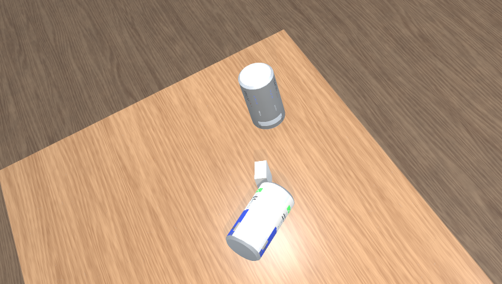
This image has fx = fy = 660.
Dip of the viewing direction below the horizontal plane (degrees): 49
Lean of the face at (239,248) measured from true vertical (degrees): 0
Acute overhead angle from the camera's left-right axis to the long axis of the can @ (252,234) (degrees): 58
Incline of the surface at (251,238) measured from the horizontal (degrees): 34
